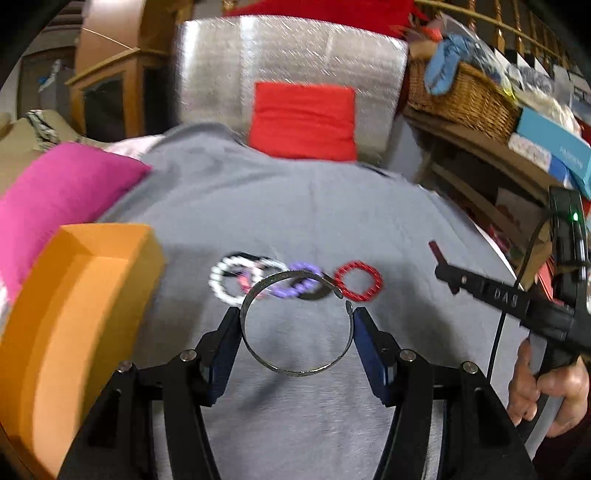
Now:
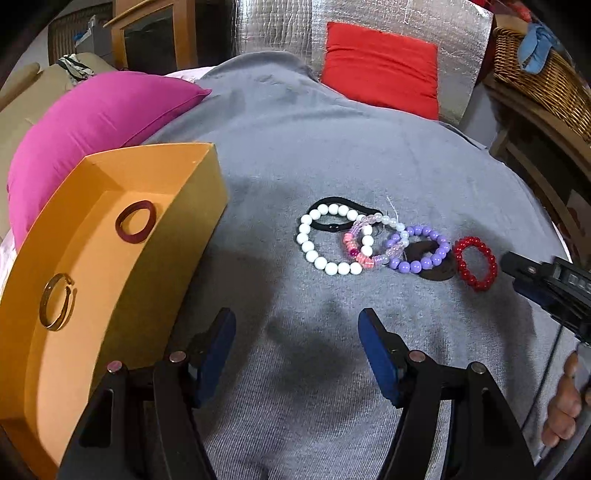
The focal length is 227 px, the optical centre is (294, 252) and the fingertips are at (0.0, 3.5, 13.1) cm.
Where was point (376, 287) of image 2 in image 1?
[263, 311]
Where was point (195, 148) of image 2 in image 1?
[139, 228]
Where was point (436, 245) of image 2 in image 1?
[314, 274]
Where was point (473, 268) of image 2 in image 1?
[355, 286]
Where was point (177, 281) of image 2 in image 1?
[130, 327]
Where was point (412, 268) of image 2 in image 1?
[289, 293]
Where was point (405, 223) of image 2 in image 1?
[289, 262]
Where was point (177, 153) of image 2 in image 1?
[129, 231]
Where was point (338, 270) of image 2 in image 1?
[237, 301]
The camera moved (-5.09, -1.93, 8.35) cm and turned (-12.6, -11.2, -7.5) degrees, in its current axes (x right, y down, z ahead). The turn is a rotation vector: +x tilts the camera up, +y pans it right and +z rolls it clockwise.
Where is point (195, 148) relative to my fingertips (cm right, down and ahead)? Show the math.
Same point in image 1: (139, 228)
Lens distortion: too large to triangulate
Depth by eye ≈ 15.0 cm
Right of the camera ≈ -7.7 cm
Down from the camera ≈ -8.0 cm
Offset = (right, down, depth) − fingertips = (-7.7, -8.0, 15.0) − (0.0, 3.5, 13.1) = (-7.7, -11.5, 1.9) cm
Between the fingers? no
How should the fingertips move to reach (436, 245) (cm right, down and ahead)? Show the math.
Same point in image 1: (314, 274)
Lens distortion: too large to triangulate
Depth by eye ≈ 16.8 cm
Right of the camera ≈ 12.2 cm
Down from the camera ≈ -0.6 cm
Offset = (right, down, depth) − fingertips = (12.2, -0.6, 16.8) − (0.0, 3.5, 13.1) = (12.2, -4.1, 3.7) cm
Between the fingers? no
